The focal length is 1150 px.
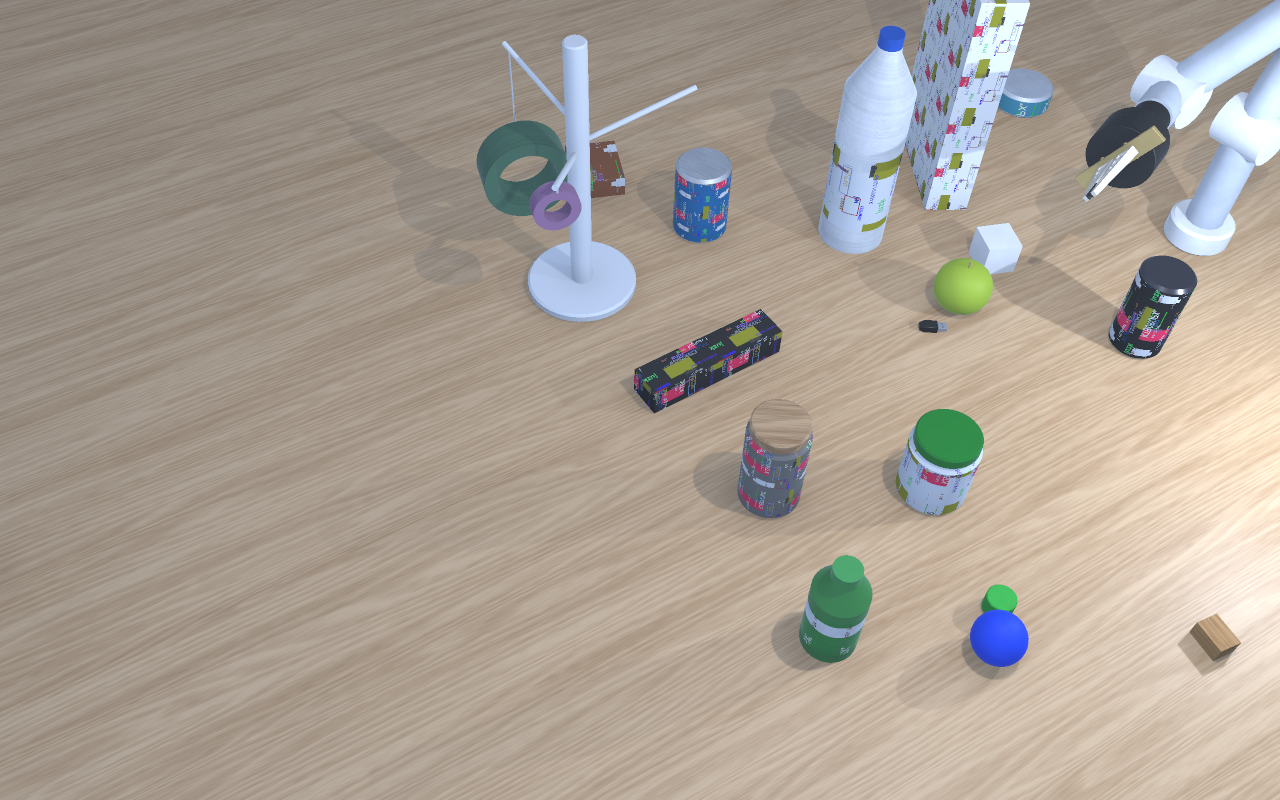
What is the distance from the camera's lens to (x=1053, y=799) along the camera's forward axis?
1.084m

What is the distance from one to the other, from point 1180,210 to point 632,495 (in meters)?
0.876

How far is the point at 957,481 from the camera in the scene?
1.231m

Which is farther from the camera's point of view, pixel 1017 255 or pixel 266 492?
pixel 1017 255

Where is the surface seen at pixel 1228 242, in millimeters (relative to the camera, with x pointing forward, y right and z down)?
(1561, 801, -214)

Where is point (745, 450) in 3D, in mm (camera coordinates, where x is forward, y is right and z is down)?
(1221, 112, 54)

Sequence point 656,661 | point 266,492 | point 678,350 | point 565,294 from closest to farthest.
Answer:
point 656,661 < point 266,492 < point 678,350 < point 565,294

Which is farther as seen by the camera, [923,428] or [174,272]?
[174,272]

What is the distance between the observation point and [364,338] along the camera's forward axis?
144.0cm

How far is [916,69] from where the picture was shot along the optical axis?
163.5 cm

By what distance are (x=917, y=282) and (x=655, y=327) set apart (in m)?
0.359

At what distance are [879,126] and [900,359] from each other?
28.6 centimetres

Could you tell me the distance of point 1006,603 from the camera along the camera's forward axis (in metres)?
1.190

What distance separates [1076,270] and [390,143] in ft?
3.230

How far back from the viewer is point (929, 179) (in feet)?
5.202

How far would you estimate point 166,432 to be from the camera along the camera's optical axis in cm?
134.1

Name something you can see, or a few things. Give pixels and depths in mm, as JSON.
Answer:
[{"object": "jar", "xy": [940, 461], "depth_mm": 1212}, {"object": "block", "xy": [1215, 637], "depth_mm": 1172}]

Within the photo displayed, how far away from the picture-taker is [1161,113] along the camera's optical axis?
1371mm
